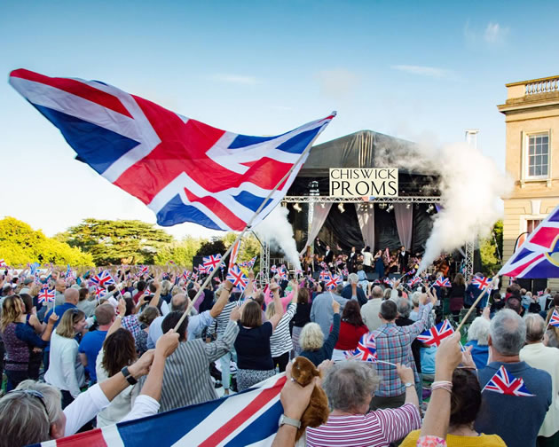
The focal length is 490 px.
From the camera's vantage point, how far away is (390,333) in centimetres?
423

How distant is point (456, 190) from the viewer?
63.2ft

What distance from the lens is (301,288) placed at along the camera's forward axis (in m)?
6.99

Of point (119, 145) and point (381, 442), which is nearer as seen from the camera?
point (381, 442)

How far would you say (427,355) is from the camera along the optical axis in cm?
605

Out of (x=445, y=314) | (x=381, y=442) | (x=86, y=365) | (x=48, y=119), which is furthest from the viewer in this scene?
(x=445, y=314)

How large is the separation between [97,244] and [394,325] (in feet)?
141

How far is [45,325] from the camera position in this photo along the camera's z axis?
5.60m

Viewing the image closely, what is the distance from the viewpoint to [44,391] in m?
1.79

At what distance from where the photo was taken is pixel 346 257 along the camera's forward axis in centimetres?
2155

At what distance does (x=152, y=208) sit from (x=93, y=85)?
936mm

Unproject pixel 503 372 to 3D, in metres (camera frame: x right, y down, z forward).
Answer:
(1.20, 0.80, 2.64)

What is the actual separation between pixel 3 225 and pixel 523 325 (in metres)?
35.1

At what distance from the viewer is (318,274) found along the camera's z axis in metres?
19.6

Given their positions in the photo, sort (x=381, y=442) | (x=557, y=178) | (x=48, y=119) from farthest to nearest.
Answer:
(x=557, y=178), (x=48, y=119), (x=381, y=442)

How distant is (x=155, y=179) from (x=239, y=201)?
0.64 m

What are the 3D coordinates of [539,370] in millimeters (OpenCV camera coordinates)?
(1491, 841, 2820)

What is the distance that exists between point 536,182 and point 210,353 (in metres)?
20.1

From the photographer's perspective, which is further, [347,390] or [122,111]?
[122,111]

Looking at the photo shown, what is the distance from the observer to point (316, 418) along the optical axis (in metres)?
1.73

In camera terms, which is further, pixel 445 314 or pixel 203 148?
pixel 445 314

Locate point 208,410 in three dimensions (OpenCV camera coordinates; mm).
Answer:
(-282, 747, 1970)

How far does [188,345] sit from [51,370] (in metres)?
1.99
